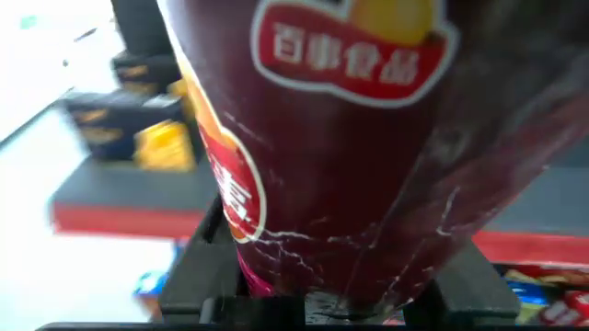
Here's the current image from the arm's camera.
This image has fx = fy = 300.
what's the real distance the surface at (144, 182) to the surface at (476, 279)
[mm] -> approx. 419 mm
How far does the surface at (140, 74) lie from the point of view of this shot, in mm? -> approx. 472 mm
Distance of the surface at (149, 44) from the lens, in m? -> approx. 0.529 m
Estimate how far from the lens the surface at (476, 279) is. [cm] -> approx. 7.7 cm
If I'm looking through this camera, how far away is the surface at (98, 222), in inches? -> approx. 15.5 in
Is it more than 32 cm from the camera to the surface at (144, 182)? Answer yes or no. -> yes
